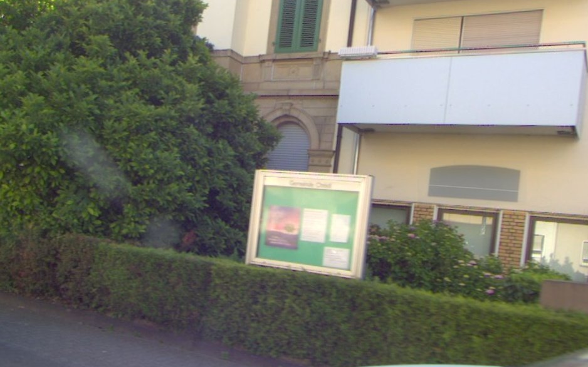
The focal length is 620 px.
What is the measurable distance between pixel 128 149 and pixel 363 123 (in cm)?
570

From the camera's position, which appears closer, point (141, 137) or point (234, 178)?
point (141, 137)

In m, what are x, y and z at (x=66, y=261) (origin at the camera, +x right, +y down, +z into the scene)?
(-2.90, 0.94, 7.58)

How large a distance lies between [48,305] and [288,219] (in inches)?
132

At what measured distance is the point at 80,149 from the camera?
7.78 metres

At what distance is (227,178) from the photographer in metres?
9.39

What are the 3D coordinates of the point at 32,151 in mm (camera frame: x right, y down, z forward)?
(-3174, -383, 7300)

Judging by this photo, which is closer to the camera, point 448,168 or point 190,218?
point 190,218

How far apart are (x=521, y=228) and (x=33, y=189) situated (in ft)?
29.6

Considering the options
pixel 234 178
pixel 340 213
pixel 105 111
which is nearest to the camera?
pixel 340 213

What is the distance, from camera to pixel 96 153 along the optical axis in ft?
26.6

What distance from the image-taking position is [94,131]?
794 cm

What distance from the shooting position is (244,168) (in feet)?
35.1

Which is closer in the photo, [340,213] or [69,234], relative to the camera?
[340,213]

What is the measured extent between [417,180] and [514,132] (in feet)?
6.84

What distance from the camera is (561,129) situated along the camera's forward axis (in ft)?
38.3

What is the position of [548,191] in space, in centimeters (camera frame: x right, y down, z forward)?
(476, 18, 1226)

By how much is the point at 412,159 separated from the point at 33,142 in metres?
8.39

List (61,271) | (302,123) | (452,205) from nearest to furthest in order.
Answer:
(61,271), (452,205), (302,123)

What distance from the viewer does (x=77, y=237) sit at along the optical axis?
25.0 feet

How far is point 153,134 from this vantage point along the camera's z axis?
26.7ft

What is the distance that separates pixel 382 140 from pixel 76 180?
25.1 feet

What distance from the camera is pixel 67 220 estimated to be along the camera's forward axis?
25.6ft
